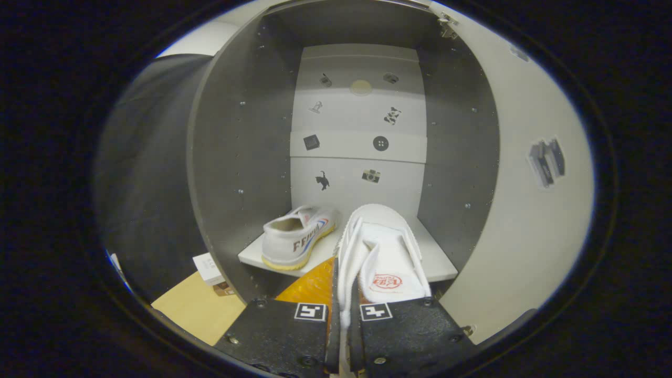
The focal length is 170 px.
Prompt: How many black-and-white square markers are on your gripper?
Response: Two

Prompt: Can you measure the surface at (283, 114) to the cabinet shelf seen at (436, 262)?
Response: Around 46.4 cm

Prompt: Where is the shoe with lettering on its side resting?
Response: On a white shelf in a cabinet

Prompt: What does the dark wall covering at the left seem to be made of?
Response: Black fabric

